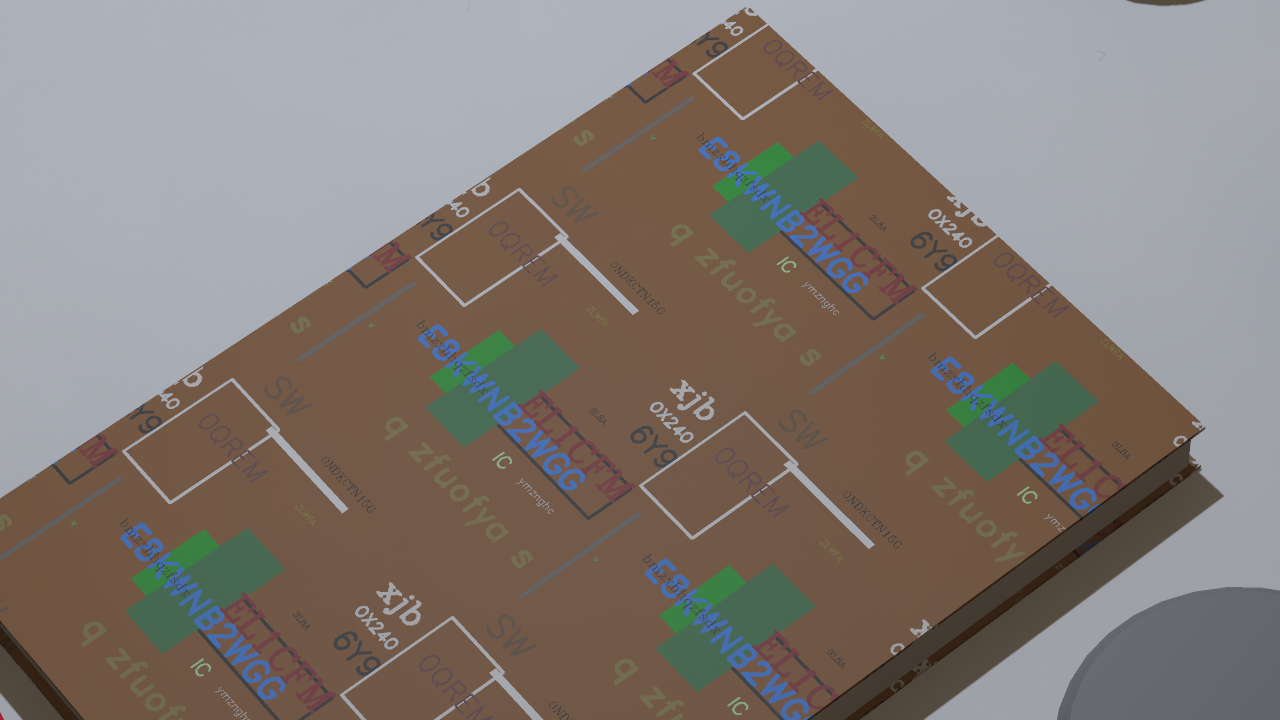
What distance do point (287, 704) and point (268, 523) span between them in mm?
40

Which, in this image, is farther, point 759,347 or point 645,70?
point 645,70

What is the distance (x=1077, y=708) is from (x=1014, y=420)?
188 mm

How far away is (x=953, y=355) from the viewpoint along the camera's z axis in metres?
0.820

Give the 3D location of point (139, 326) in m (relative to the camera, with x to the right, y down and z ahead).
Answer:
(-0.101, -0.007, 0.851)

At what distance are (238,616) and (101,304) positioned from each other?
9.2cm

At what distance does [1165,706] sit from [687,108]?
26.2 cm

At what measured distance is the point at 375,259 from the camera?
0.839 metres

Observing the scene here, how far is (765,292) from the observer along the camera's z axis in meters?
0.830

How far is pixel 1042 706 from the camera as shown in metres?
0.791

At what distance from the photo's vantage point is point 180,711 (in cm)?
78.2

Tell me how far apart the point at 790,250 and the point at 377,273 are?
82mm

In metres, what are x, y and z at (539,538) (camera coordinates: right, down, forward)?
(-0.019, 0.034, 0.800)

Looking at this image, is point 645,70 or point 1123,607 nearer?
point 1123,607

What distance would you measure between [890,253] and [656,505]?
2.93 inches

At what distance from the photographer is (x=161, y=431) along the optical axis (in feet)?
2.684

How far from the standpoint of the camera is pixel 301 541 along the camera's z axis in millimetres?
802

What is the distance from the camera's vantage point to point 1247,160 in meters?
0.861

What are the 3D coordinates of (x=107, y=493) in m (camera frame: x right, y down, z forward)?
(-0.103, 0.026, 0.810)

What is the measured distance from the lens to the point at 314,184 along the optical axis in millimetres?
869
